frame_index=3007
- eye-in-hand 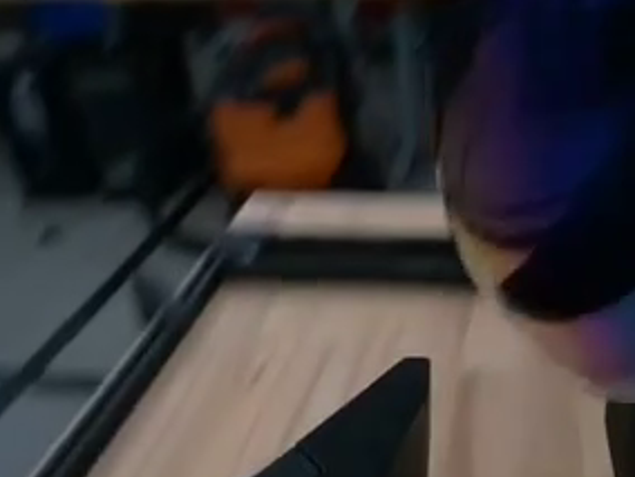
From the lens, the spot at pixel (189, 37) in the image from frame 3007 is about 3.11 meters away.
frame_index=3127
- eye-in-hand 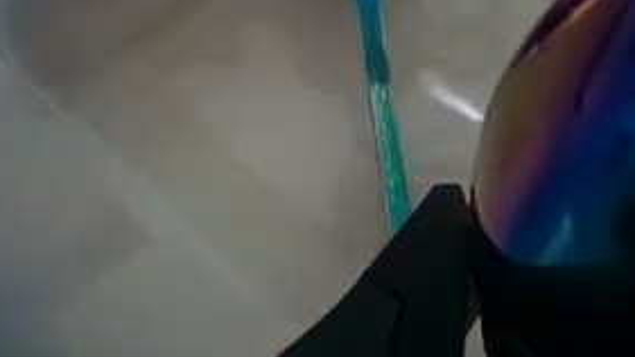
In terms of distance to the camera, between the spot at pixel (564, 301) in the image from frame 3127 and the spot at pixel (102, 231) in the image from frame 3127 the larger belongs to the spot at pixel (102, 231) in the image from frame 3127.
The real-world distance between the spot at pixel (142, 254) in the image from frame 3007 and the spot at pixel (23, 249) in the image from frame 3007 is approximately 0.44 meters.
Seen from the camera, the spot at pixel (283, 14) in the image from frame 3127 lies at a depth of 0.18 meters.
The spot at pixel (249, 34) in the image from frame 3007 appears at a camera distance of 2.86 meters.
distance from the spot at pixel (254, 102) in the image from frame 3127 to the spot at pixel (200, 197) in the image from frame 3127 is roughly 0.03 meters
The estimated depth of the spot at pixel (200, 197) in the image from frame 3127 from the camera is 0.20 meters.
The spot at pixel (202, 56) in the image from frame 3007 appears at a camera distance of 3.14 meters.
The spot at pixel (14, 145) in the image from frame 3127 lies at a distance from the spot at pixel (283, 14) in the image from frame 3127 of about 0.08 meters.
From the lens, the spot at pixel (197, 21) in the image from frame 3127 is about 0.18 meters away.
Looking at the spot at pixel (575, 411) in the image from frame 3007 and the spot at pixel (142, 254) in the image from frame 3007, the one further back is the spot at pixel (142, 254) in the image from frame 3007.
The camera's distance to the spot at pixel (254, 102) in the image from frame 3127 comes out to 0.19 meters.
